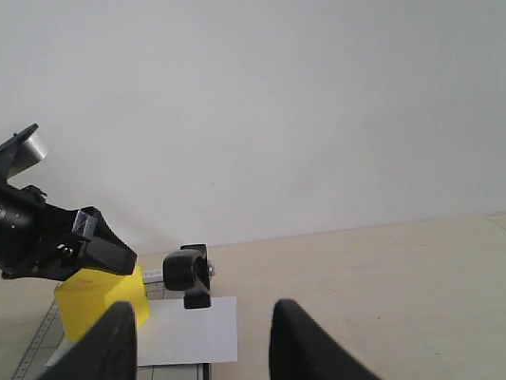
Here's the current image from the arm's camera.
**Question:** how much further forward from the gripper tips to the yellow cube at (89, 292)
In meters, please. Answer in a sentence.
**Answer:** The along-axis distance from the fingertips to the yellow cube at (89, 292) works out to 0.279m.

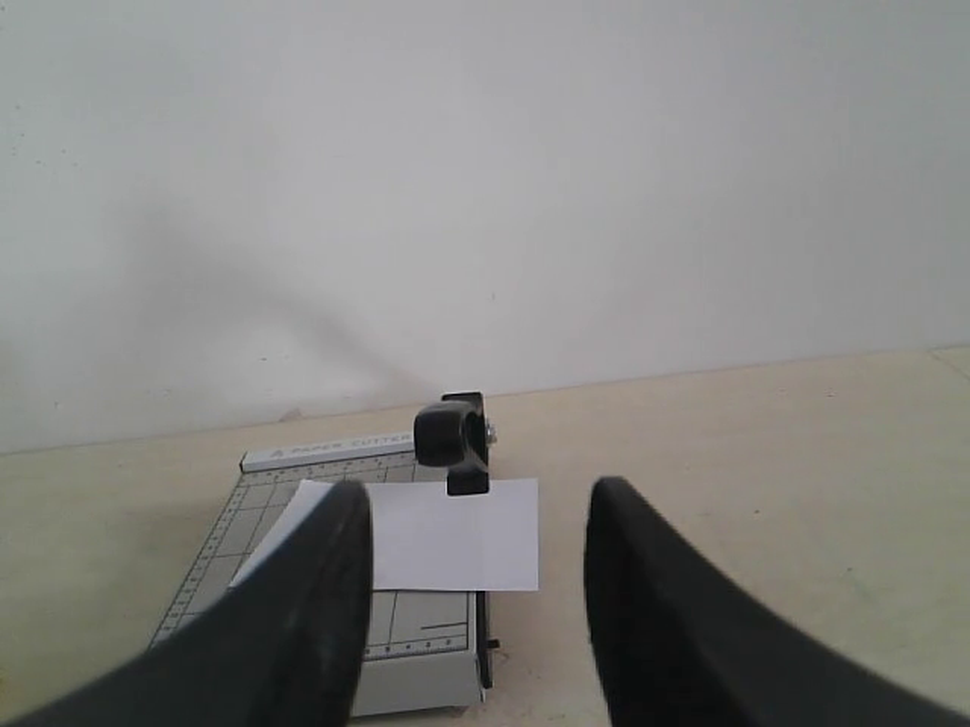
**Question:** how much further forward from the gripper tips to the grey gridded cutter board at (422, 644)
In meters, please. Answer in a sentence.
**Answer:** The along-axis distance from the fingertips to the grey gridded cutter board at (422, 644) works out to 0.197m.

